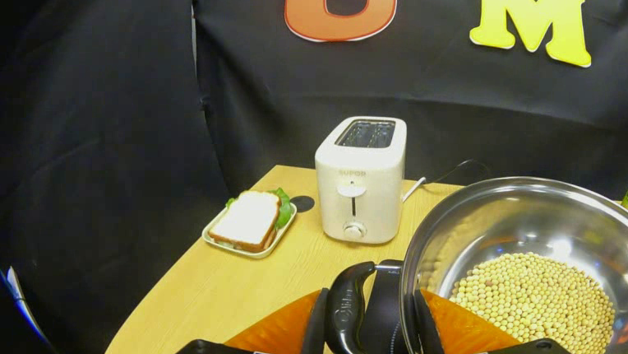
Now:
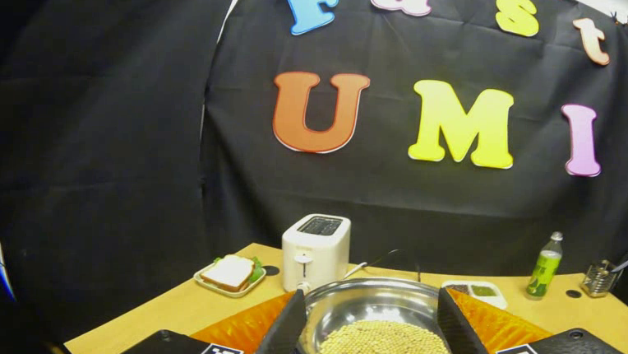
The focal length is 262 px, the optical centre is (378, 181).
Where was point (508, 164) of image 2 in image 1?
[586, 62]
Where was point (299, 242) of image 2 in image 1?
[343, 164]
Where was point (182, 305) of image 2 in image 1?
[195, 279]
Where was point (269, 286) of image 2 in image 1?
[303, 229]
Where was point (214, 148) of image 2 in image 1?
[213, 61]
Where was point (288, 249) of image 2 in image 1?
[326, 176]
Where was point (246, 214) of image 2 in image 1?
[261, 128]
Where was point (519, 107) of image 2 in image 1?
[592, 6]
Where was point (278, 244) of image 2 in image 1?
[310, 165]
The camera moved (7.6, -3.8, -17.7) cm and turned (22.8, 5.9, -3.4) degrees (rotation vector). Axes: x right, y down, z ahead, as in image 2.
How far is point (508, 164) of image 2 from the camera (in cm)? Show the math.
Match in image 1: (586, 62)
Lens distortion: too large to triangulate
Estimated depth ~ 76.3 cm
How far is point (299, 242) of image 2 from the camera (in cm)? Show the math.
Match in image 1: (343, 164)
Lens distortion: too large to triangulate
Estimated depth ~ 48.5 cm
